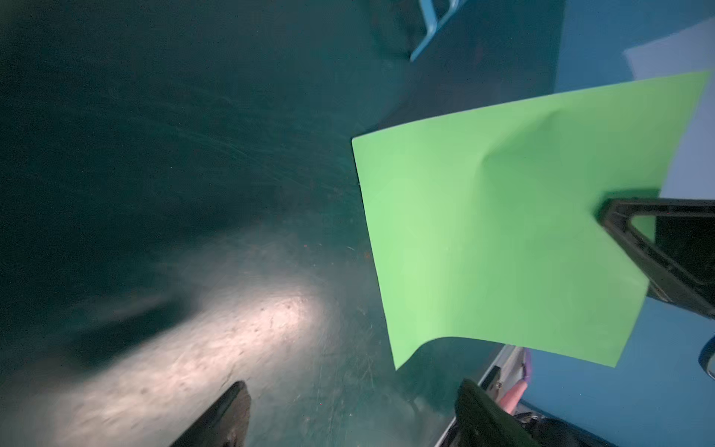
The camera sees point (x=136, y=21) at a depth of 88 millimeters.
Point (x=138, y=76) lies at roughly 90 millimeters from the camera.
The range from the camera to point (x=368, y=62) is 157 millimeters.
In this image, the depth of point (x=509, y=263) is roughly 201 millimeters.
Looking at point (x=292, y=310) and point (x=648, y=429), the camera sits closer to point (x=292, y=310).
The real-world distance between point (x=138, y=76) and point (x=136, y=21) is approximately 17 millimeters.
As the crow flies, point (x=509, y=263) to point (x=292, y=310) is 171 millimeters.
